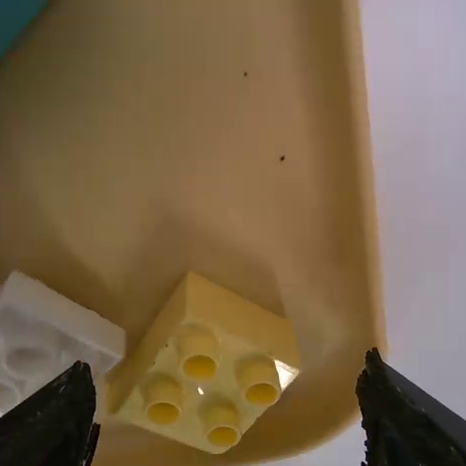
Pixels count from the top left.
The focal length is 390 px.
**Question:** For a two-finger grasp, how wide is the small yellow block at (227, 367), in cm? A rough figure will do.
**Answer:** 4 cm

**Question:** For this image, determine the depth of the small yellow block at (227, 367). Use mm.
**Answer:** 93 mm

